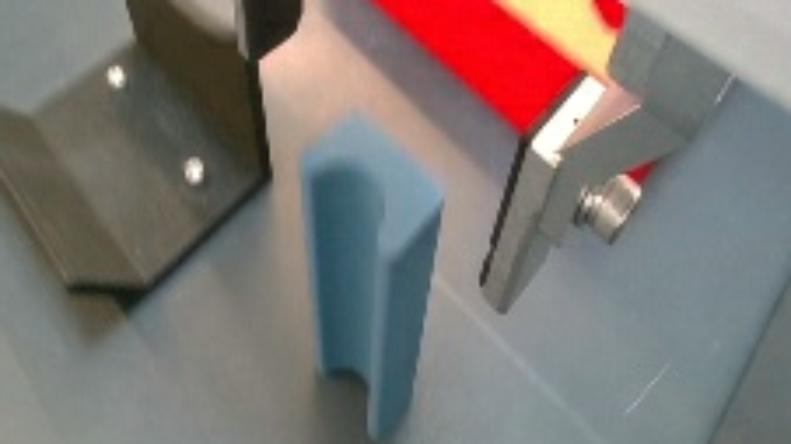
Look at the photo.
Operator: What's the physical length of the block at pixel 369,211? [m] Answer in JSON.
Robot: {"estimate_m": 0.103}
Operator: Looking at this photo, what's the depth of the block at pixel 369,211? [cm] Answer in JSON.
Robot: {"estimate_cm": 16.8}
